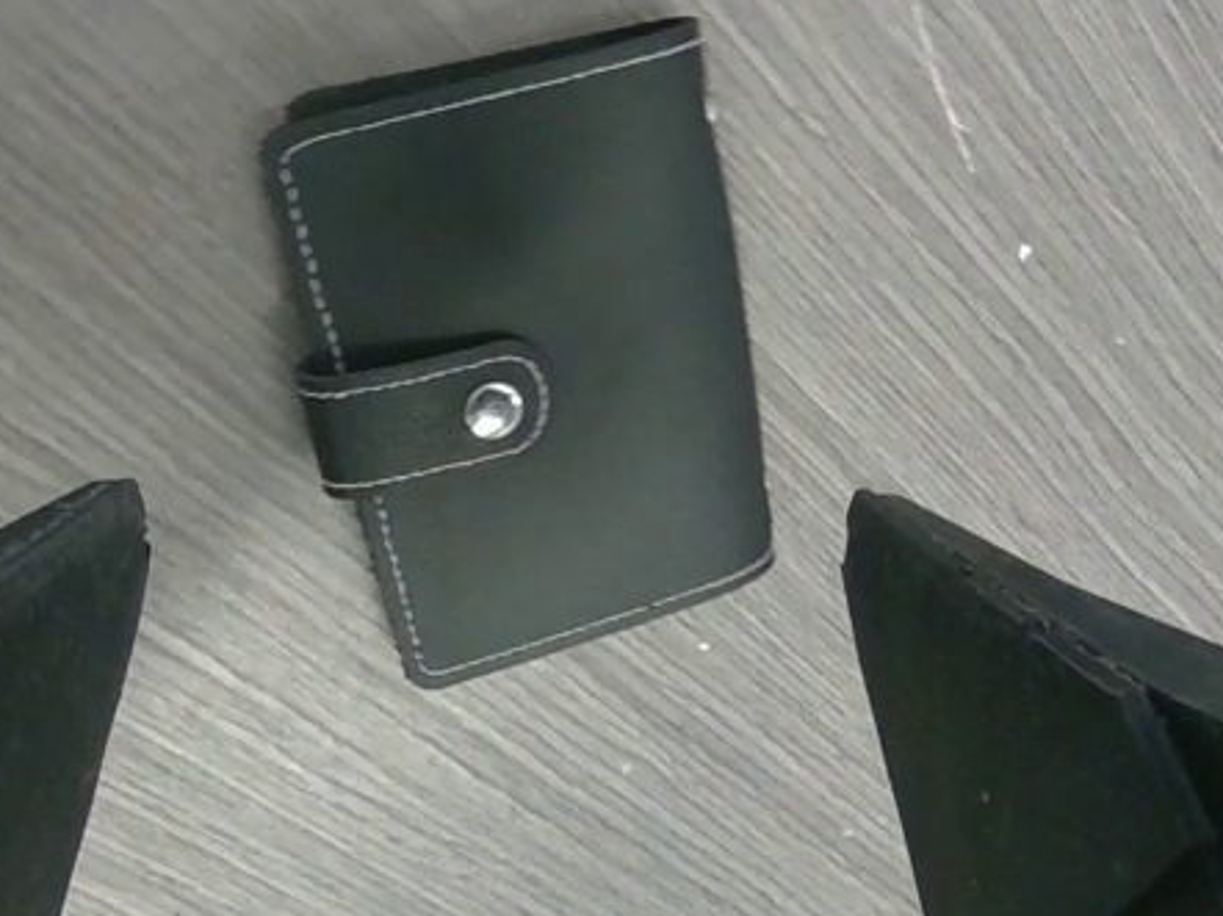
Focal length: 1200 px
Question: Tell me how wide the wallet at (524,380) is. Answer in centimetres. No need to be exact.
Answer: 8 centimetres

